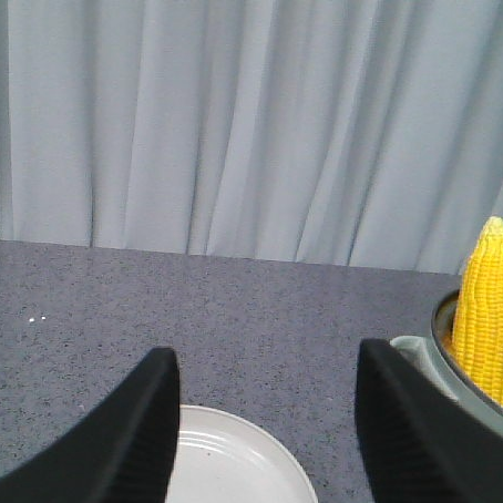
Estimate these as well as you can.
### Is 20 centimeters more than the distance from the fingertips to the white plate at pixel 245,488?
no

